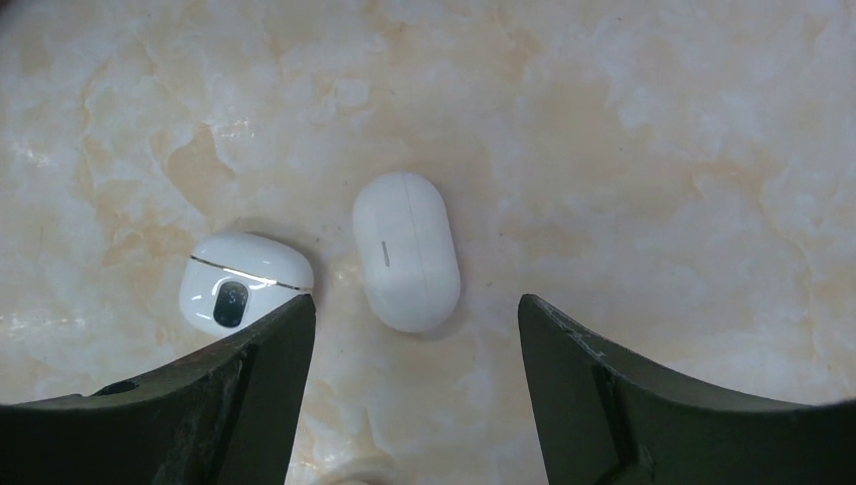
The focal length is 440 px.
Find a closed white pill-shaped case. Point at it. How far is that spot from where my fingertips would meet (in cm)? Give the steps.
Where the fingertips would meet: pixel (416, 305), depth: about 14.9 cm
Closed white pill-shaped case: pixel (407, 251), depth: about 17.4 cm
Ahead = object depth - fingertip depth = 17.4 - 14.9 = 2.5 cm
Right of the fingertips: about -0.4 cm
Down from the fingertips: about -1.8 cm
Distance = sqrt(ahead^2 + right^2 + down^2) = sqrt(2.5^2 + (-0.4)^2 + (-1.8)^2) = 3.1 cm
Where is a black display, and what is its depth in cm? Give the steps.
Position in the image: (242, 293)
Edges: (225, 326), (236, 282)
Size in the image = sqrt((236 - 225)^2 + (326 - 282)^2) = 45 px
Real size: about 1.8 cm
Depth = focal length * real size / size in the image = 440 * 1.8 / 45 = 17.6 cm
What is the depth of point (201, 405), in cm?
7.2
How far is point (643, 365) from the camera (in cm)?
9.0
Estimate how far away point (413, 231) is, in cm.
17.5
